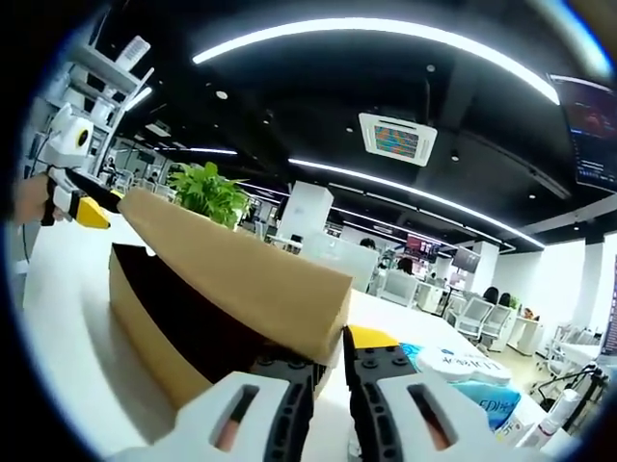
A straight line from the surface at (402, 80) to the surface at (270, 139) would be two hundred eighty-seven centimetres long.
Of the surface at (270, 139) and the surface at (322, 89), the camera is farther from the surface at (270, 139).
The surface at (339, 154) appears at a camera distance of three hundred sixty-one centimetres.
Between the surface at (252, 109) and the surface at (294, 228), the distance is two hundred eighty-eight centimetres.
